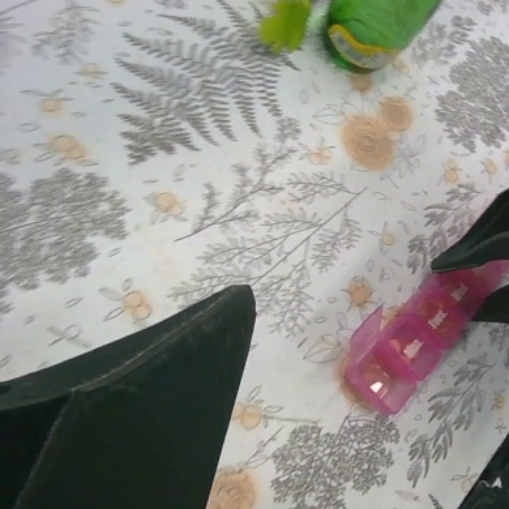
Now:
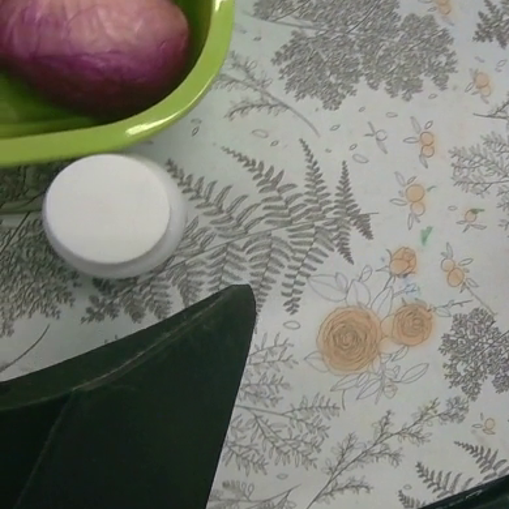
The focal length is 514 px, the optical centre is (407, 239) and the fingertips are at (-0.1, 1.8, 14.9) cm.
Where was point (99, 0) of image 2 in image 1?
out of view
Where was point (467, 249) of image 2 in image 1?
[249, 379]
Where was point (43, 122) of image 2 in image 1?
out of view
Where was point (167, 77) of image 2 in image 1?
out of view
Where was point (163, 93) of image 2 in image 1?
out of view
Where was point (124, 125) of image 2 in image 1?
out of view
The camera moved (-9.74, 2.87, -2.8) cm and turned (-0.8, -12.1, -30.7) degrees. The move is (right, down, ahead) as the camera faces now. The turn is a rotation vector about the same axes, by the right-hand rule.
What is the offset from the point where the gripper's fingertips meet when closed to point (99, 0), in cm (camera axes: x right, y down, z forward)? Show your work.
Same point in image 1: out of view, so can't triangulate
Depth by eye: about 18.7 cm
Right of the camera: about -11.4 cm
Down from the camera: about -8.8 cm
Offset = (right, down, depth) - fingertips = (-11.4, -8.8, 18.7) - (-0.1, 1.8, 14.9) = (-11.3, -10.6, 3.8) cm
Between the fingers? no
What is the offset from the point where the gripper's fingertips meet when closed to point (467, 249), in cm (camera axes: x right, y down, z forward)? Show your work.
Same point in image 1: (249, 379)
Lens distortion: small
Corrected for the turn = (249, 379) rotated by (0.8, 12.1, 30.7) degrees = (314, 297)
Parallax in x = 314 - 467 = -153 px
Pixels from centre = 314 - 407 = -93 px
Depth = (focal length * move right - pixels from centre * move ahead) / parallax = (514 * (-9.74) - (-93) * (-2.8)) / (-153) = (-5006.36 - 260.4) / (-153) = -5266.76 / (-153) = 34.4 cm
Right of the camera = (x - centre x) * depth / focal length = (467 - 407) * 34.4 / 514 = 4.0 cm
Down from the camera = (y - centre y) * depth / focal length = (249 - 239) * 34.4 / 514 = 0.7 cm
Offset = (right, down, depth) - fingertips = (4.0, 0.7, 34.4) - (-0.1, 1.8, 14.9) = (4.1, -1.1, 19.5) cm
Between the fingers? no
